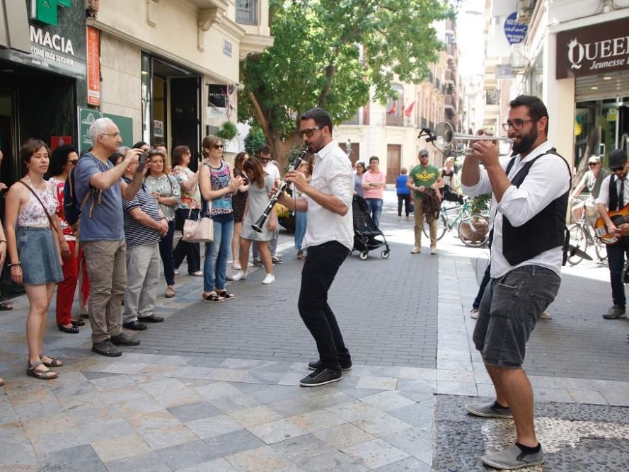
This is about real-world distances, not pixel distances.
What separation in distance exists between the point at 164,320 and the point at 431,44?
68.7 feet

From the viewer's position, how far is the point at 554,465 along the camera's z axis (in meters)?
3.71

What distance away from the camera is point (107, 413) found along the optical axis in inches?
175

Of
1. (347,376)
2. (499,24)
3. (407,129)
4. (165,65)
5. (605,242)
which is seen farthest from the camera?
(407,129)

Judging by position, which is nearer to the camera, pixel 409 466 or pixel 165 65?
pixel 409 466

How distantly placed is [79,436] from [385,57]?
922 inches

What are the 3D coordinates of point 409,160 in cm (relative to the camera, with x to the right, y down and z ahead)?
(789, -624, 5600)

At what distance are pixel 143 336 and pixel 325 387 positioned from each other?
7.66ft

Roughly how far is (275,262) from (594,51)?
30.4 feet

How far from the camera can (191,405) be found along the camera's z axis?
4.61 m

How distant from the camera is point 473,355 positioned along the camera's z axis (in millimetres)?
5773

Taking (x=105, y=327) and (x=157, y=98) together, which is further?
(x=157, y=98)

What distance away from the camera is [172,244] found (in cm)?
848

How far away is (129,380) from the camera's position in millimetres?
5137

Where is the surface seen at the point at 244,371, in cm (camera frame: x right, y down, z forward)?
(-56, 108, 537)

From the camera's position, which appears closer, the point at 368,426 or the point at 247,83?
the point at 368,426

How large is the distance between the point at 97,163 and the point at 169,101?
33.8 feet

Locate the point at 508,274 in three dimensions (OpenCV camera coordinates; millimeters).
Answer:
(1081, 217, 3753)

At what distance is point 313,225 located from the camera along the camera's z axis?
5.01 meters

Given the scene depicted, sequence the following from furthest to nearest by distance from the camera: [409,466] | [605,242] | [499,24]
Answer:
[499,24]
[605,242]
[409,466]

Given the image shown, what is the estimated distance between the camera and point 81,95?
10.2 meters

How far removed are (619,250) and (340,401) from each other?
4063 mm

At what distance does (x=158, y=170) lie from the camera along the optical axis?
795 centimetres
